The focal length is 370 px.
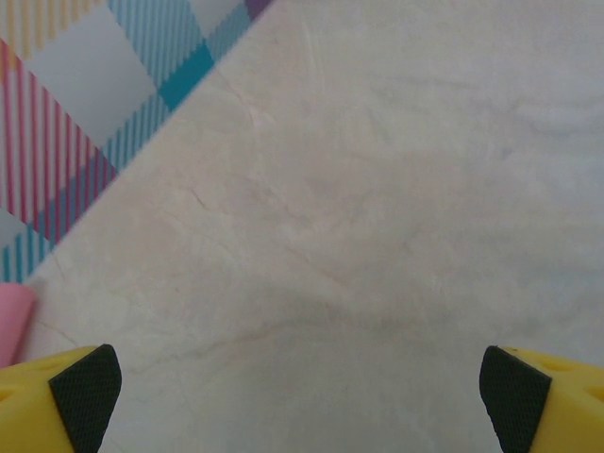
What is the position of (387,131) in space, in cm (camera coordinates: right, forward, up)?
(6.1, 24.9, 6.4)

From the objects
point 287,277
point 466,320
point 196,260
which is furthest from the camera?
point 196,260

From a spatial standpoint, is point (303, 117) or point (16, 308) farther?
point (303, 117)

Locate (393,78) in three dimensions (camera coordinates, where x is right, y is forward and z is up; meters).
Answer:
(0.073, 0.278, 0.112)

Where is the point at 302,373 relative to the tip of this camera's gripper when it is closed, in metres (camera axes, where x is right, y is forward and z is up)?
(0.002, 0.080, -0.033)

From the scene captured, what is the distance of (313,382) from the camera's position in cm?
16.9

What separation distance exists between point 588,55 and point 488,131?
3.82 inches

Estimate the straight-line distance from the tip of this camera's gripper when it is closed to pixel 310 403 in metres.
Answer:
0.08

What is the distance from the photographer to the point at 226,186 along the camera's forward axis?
0.25 m

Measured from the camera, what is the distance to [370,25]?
0.33 meters

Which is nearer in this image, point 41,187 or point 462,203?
point 462,203

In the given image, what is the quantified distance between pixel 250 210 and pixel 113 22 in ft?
0.73

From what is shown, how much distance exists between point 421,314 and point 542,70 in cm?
19.8

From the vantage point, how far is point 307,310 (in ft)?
0.62

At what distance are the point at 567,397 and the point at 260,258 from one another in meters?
0.16

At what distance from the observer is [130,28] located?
1.077ft

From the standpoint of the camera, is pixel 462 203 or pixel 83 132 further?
pixel 83 132

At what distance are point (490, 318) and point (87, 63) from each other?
344mm

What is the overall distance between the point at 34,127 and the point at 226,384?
248mm

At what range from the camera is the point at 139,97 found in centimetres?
35.6

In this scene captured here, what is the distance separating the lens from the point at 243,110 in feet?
0.97

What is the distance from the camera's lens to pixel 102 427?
0.282ft

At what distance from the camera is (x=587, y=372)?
7.4cm

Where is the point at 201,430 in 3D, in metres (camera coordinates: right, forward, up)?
(-0.043, 0.168, -0.093)

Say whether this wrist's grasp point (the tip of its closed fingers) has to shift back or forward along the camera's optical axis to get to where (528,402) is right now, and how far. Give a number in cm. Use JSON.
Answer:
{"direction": "back", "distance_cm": 1.8}

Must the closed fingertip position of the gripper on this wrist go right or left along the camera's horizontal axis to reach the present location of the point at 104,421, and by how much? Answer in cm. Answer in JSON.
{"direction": "left", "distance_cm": 4.6}

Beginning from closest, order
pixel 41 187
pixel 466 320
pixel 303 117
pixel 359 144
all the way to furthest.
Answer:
1. pixel 466 320
2. pixel 359 144
3. pixel 303 117
4. pixel 41 187
